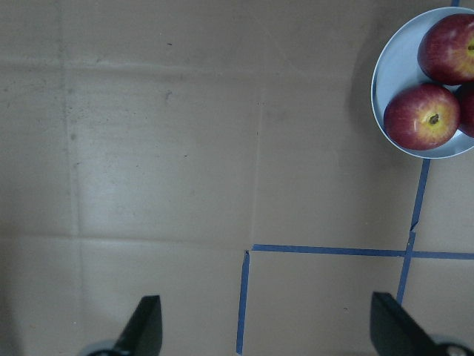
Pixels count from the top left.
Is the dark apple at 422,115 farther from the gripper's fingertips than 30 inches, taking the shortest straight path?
no
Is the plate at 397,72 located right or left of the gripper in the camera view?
right
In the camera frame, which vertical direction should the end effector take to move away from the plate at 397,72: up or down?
down
